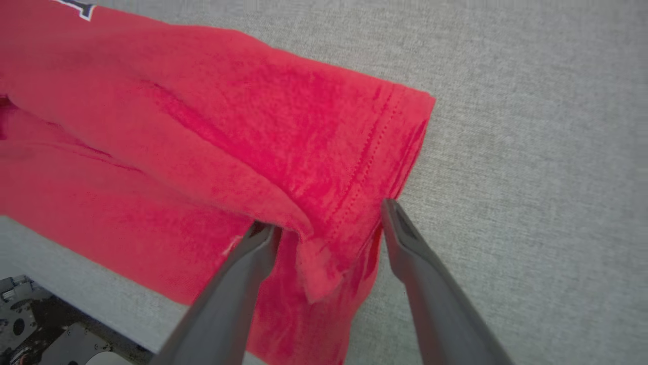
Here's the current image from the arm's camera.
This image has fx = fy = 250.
Query: Looking at this photo, what's the depth of the spot at (78,21)? No need to be exact.
Result: Estimated at 6 inches.
Query: Distance of the spot at (346,262) from the lens? No need to be exact.
Result: Roughly 4 inches.
Query: How far would I have to move to get from the spot at (78,21) to the spot at (346,262) in a straight line? No need to be exact.
Result: Somewhere around 9 inches.
Query: The spot at (96,90) further away than the spot at (544,281)? True or false?
Result: true
Query: I want to know how far the spot at (557,271) is from the camera. No need to be exact.
Result: It's about 4 inches away.
Query: Depth reading at the spot at (512,197)? No need to be exact.
Result: It's about 4 inches away.
Query: Depth estimate for the spot at (378,121), please. No need to be exact.
Result: Maybe 5 inches.
